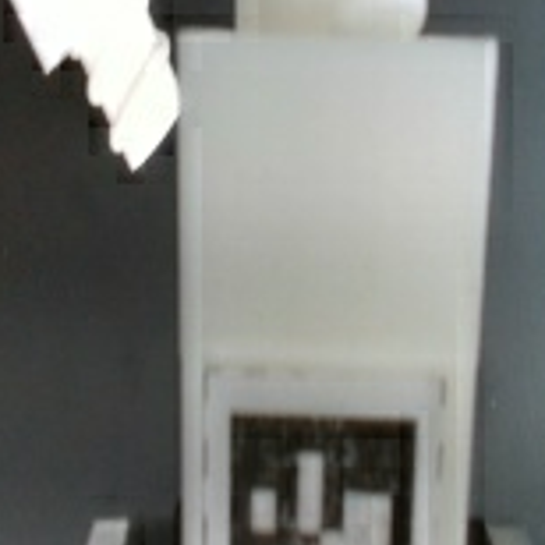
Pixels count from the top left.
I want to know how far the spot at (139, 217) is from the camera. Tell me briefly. That's 18.3 cm.
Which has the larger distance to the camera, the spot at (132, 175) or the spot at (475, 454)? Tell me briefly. The spot at (475, 454), by depth.
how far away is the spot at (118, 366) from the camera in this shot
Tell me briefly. I'd estimate 19.1 cm.
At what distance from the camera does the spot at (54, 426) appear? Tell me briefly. About 19.3 cm from the camera.
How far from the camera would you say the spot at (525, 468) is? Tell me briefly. That's 21.5 cm.
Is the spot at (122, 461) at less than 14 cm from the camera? No
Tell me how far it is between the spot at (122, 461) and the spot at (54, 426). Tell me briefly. Around 2.4 cm, point to point.
